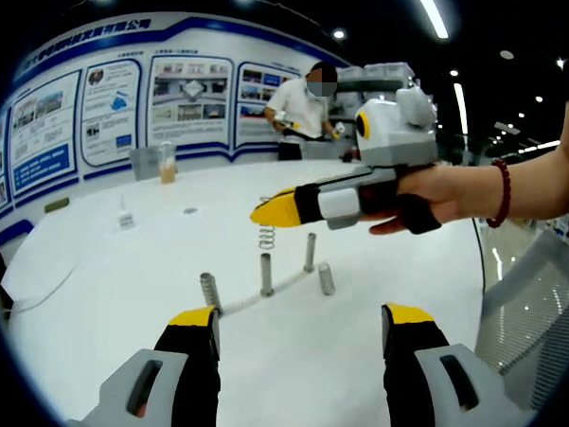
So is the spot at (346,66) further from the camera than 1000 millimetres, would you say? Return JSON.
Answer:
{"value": true}
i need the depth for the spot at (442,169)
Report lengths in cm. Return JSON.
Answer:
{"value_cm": 13.8}
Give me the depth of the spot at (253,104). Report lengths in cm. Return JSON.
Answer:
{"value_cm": 218.6}
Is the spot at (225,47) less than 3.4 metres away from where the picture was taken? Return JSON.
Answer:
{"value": true}
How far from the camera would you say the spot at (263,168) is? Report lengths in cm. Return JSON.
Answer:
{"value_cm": 107.1}
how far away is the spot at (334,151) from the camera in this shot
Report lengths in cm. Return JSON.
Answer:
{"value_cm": 178.8}
